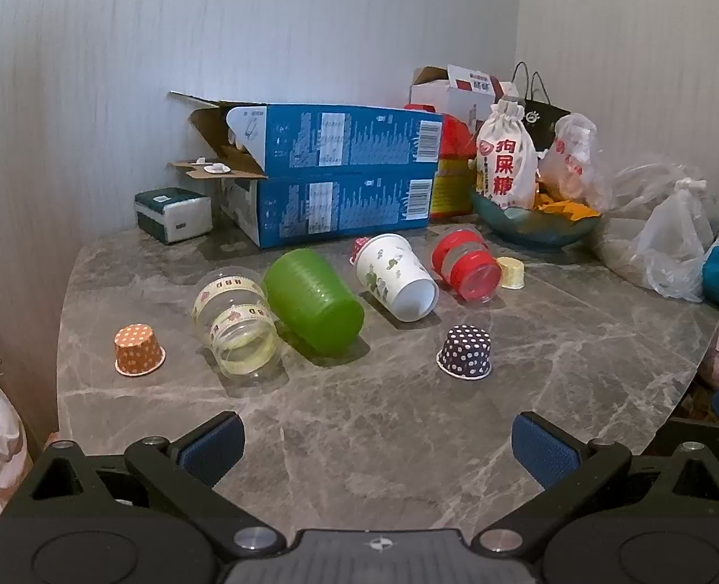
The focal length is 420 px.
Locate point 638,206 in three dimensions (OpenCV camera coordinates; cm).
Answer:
(48.5, -16.0, 60.0)

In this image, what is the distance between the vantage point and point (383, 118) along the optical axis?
572 millimetres

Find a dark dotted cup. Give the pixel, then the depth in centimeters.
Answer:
(465,353), 32.3 centimeters

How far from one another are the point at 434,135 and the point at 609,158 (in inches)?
21.69

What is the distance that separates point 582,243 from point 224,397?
64.7cm

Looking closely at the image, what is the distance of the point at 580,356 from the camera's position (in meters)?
0.37

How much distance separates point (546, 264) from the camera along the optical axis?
1.919 feet

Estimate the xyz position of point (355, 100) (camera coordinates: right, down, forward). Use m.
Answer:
(-0.012, -0.406, 0.815)

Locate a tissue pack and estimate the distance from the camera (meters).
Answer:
(174, 215), 0.567 meters

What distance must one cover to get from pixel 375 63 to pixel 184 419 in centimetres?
80.4

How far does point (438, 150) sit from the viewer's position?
2.141ft

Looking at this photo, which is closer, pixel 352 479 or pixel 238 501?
pixel 238 501

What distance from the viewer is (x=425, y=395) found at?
0.31 metres

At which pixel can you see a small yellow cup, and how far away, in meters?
[511, 273], 0.490 meters

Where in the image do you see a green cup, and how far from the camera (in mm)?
(313, 302), 332 mm

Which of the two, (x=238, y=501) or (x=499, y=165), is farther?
(x=499, y=165)

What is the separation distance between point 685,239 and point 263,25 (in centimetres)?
81.3

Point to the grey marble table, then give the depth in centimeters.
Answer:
(377, 427), 27.6 centimeters

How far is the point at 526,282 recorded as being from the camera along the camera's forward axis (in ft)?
1.69

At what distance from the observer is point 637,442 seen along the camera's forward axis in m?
0.26

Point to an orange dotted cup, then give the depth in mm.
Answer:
(139, 349), 303 mm

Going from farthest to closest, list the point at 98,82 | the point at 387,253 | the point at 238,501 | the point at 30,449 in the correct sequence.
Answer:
the point at 30,449 > the point at 98,82 > the point at 387,253 > the point at 238,501

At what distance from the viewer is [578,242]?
26.93 inches
